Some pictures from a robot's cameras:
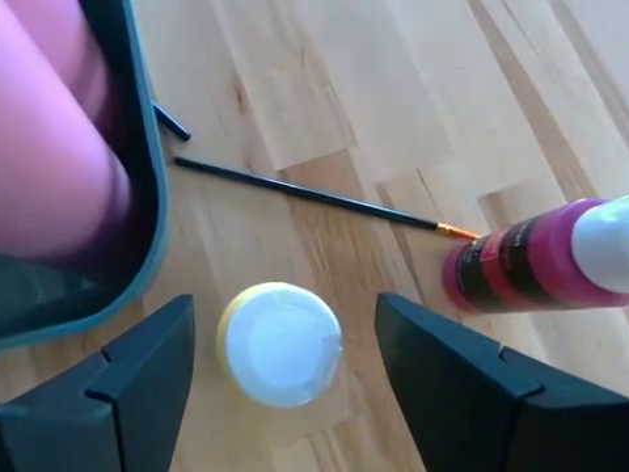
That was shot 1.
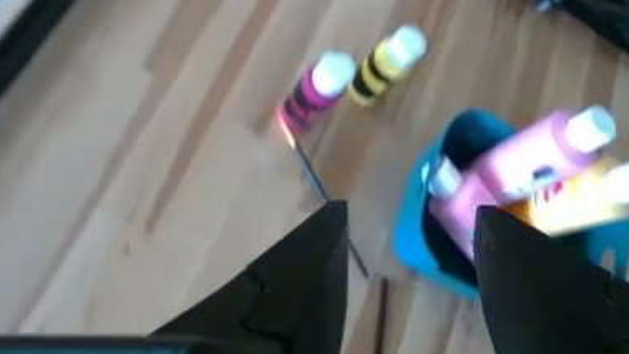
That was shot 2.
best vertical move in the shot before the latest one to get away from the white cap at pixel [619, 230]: down
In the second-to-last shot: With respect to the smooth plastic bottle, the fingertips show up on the left side of the frame.
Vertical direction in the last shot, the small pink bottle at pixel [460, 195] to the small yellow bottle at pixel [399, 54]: up.
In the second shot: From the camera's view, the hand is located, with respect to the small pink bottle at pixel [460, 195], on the left.
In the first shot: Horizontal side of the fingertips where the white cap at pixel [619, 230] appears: right
